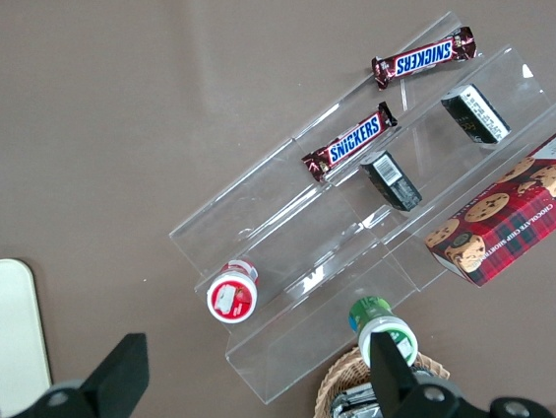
What's the depth of the point at x=313, y=390 in this frame?
=> 24.7 inches or so.
What's the depth of the point at x=489, y=85 in this frame?
=> 21.2 inches or so.
What's the depth of the point at x=388, y=80 in this frame?
=> 21.2 inches or so.
What's the depth of the point at x=117, y=69 in this frame?
=> 22.4 inches or so.
What's the depth of the point at x=453, y=68 in this frame?
=> 21.8 inches or so.
What's the depth of the point at x=301, y=242 in this frame?
=> 23.5 inches or so.
From the camera, how far is the point at x=263, y=247?
=> The point at x=263, y=247 sits about 23.5 inches away.
